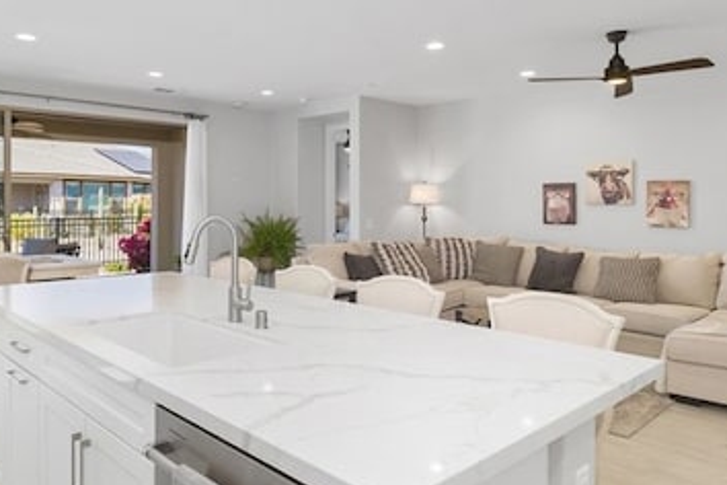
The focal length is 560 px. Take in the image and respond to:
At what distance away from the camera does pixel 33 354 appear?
1.92 metres

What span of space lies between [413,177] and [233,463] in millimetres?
6436

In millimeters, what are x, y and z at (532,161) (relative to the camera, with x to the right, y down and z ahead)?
(1825, -921, 6457)

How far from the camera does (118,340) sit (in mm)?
1966

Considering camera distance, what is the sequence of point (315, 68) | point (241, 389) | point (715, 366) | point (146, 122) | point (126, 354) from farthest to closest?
point (146, 122) > point (315, 68) > point (715, 366) > point (126, 354) > point (241, 389)

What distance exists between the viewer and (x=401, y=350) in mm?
1679

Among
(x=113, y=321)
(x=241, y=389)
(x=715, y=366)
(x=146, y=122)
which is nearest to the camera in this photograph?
(x=241, y=389)

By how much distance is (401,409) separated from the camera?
3.94 feet

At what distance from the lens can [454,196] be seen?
279 inches

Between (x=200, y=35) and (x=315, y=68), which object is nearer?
(x=200, y=35)

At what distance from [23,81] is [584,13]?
518 cm

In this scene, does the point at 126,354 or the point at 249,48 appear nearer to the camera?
the point at 126,354

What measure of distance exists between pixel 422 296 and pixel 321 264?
10.9 feet

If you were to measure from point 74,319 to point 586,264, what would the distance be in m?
5.04

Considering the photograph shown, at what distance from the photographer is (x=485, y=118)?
6.76m

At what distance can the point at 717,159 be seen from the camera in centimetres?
533

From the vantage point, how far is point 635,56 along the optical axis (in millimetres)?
4878

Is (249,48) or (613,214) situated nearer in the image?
(249,48)

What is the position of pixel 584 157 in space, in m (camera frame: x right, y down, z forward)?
(2.23, -0.90, 6.09)

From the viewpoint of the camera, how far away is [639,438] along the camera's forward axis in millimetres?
3507

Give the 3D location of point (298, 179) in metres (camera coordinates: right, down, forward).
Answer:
(-0.90, -0.86, 7.50)

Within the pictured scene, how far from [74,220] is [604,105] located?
852 centimetres

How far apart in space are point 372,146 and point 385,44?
2344mm
